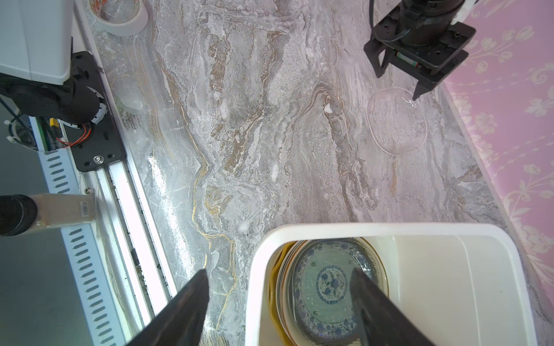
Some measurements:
[request] How far must I push the gripper forward so the fingertips line up with the plastic bin @ (389, 229)?
[reply] 10.2 cm
[request] I need to center on the plastic bin @ (389, 229). Shift left or right?
[reply] right
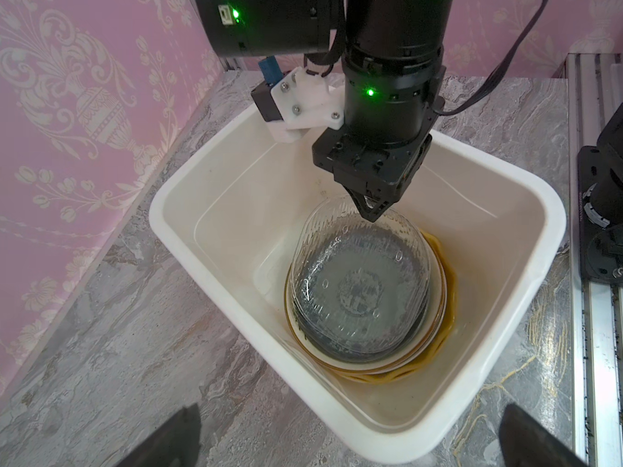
[request] How far must I push the gripper forward so the fingertips line up with the white plastic bin @ (236, 205)?
[reply] 30.5 cm
[request] I need to center on the white plastic bin @ (236, 205). Shift left or right?
[reply] left
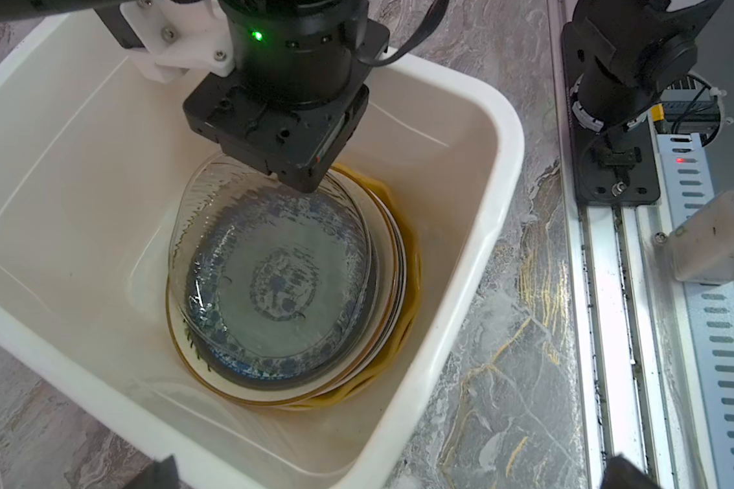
[request] How far must I push the gripper forward so the fingertips line up with the white plastic bin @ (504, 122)?
[reply] 17.0 cm
[request] I need to center on the white plastic bin. Shift left or right?
[reply] right
